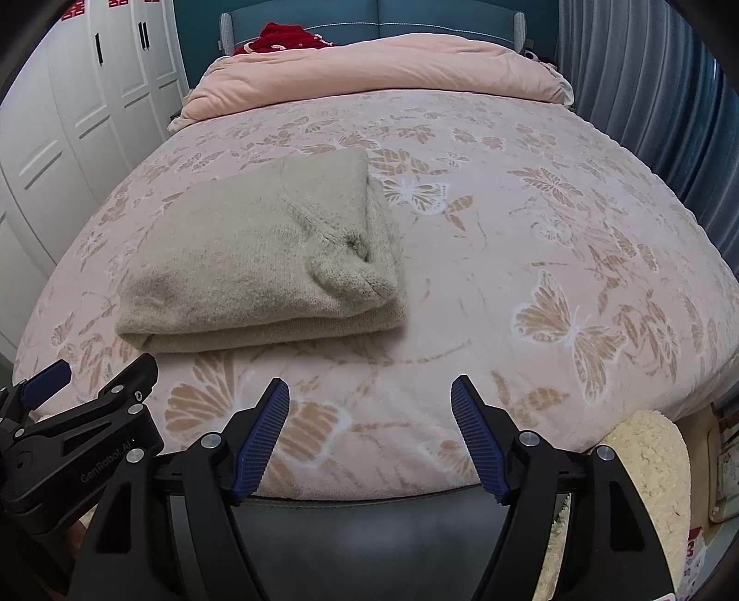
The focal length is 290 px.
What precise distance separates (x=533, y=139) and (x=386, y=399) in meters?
0.715

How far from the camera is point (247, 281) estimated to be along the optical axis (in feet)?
0.590

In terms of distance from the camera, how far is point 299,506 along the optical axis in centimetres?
17.7

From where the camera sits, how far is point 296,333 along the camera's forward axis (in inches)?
7.95

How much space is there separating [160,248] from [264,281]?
0.394ft

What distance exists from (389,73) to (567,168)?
710 millimetres

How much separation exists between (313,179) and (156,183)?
0.472 m

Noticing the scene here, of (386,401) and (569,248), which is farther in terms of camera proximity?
(569,248)

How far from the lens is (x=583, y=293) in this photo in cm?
23.9

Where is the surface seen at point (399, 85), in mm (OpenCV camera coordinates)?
(101, -810, 793)

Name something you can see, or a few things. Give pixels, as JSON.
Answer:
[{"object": "cream fluffy rug", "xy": [645, 462]}, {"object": "blue curtain", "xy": [645, 92]}]

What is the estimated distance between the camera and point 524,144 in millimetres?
495

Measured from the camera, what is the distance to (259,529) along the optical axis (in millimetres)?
161

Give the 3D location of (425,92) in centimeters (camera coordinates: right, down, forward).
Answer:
(19.4, -78.1, 79.1)

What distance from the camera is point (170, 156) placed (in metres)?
0.540

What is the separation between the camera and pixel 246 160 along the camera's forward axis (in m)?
0.450

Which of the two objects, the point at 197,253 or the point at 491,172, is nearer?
the point at 197,253

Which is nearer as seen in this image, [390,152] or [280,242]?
[280,242]
